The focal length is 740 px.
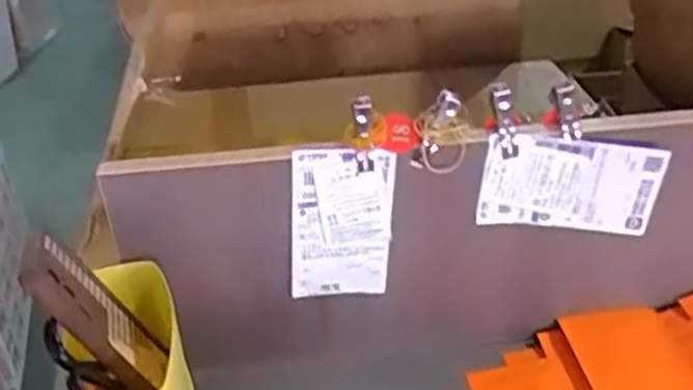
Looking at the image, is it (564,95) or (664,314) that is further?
(664,314)

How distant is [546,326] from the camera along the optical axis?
2.060ft

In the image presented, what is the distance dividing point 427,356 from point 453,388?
0.033 meters

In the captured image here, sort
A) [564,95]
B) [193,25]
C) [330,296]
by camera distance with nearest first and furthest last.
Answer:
[564,95]
[330,296]
[193,25]

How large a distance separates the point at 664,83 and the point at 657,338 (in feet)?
1.161

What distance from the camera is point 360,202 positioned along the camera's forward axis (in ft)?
1.829

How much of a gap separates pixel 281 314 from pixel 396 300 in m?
0.095

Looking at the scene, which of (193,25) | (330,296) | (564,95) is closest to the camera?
(564,95)

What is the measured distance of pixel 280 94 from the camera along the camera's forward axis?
3.045 feet

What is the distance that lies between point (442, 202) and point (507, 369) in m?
0.157

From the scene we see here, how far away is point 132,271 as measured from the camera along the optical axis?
56.5cm

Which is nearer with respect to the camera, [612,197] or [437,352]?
[612,197]

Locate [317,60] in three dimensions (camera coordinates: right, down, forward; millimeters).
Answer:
(-38, -181, 998)

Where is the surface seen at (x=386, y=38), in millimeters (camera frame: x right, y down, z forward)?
(51, -201, 955)

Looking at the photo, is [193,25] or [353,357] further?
[193,25]

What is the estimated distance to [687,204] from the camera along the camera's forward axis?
57.9 cm

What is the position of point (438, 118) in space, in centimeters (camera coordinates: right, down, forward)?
(6.5, -5.4, 52.8)

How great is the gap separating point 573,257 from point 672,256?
0.275 feet

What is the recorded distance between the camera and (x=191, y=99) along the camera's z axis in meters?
0.917

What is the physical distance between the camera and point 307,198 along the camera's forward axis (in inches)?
21.57

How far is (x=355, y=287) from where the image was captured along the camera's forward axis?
0.598 metres

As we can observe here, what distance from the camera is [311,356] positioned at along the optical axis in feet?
2.054

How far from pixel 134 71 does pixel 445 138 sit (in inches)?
9.53
